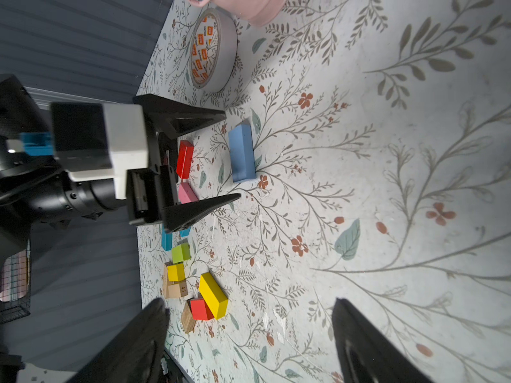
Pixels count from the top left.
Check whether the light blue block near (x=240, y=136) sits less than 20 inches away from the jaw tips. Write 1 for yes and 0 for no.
1
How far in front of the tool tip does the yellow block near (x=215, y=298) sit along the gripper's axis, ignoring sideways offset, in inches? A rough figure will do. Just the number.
6
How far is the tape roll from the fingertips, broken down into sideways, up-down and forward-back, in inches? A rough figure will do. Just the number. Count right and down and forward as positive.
[-3, -4, +12]
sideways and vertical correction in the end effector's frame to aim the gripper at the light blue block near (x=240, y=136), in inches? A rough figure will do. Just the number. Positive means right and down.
[-1, -1]
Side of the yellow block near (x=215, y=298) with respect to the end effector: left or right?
left
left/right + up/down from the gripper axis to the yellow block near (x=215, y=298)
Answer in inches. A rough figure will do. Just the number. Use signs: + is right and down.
[-2, +7]
